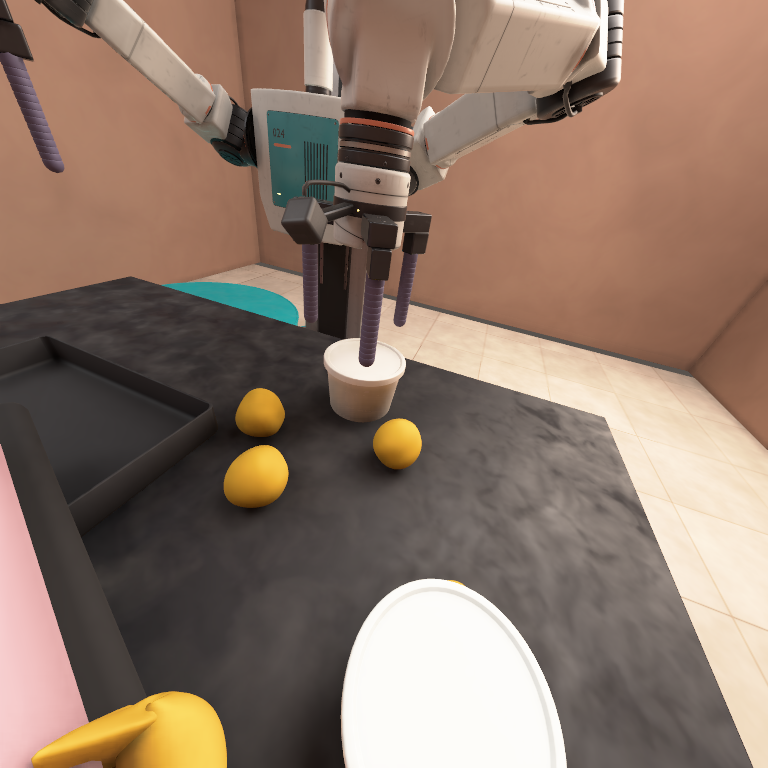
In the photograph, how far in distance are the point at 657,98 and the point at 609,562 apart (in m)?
2.52

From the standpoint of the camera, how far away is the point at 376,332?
283mm

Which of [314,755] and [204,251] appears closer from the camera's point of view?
[314,755]

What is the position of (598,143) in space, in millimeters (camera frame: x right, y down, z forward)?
(1281, -1437, 1777)

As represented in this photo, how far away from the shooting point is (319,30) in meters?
0.63

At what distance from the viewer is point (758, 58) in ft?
4.76

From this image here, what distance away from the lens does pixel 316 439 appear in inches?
13.94

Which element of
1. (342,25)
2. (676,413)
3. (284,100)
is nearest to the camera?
(342,25)

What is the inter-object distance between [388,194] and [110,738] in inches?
13.02

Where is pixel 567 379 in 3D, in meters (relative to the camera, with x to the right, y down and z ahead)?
(1.147, -0.028, 1.860)

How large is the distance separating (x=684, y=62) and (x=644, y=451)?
199.9 cm

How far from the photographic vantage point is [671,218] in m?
1.83

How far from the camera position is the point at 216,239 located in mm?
2436

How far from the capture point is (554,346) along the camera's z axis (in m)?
2.26

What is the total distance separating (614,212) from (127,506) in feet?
8.72

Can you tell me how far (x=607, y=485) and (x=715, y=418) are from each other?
7.017 feet

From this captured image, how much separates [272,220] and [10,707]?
95.6 centimetres

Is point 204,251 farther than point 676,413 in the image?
Yes

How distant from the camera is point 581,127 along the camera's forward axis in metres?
1.77

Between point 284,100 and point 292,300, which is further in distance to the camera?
point 292,300

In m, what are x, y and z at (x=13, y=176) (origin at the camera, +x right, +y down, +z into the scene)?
(-1.687, -0.945, 1.354)

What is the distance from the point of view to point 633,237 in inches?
76.29

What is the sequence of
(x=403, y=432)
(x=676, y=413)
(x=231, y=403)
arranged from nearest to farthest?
1. (x=403, y=432)
2. (x=231, y=403)
3. (x=676, y=413)
